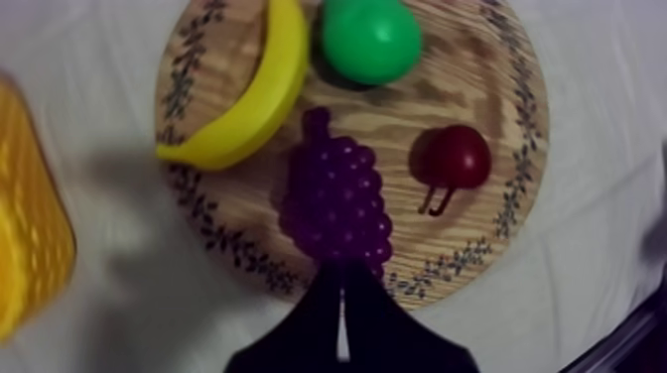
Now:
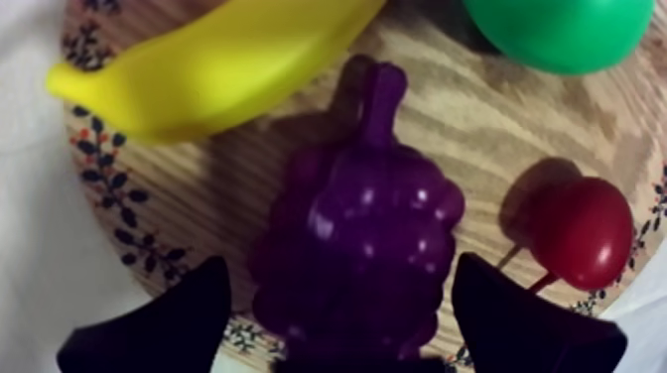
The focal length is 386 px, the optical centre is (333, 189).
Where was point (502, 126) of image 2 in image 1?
[389, 122]
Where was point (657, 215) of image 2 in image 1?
[530, 139]
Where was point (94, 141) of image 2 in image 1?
[183, 183]
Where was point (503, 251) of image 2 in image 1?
[423, 192]
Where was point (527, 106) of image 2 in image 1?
[399, 107]
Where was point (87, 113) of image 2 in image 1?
[177, 169]
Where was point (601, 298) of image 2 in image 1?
[517, 206]
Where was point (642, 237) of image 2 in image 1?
[526, 157]
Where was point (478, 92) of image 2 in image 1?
[369, 109]
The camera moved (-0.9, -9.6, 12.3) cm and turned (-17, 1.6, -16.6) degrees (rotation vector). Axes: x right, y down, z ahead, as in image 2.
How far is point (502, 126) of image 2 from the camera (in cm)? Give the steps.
Match in image 1: (389, 122)
Lens distortion: too large to triangulate
Estimated depth: about 14.7 cm
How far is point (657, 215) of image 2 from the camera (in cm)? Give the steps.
Match in image 1: (530, 139)
Lens distortion: too large to triangulate
Estimated depth: about 16.5 cm
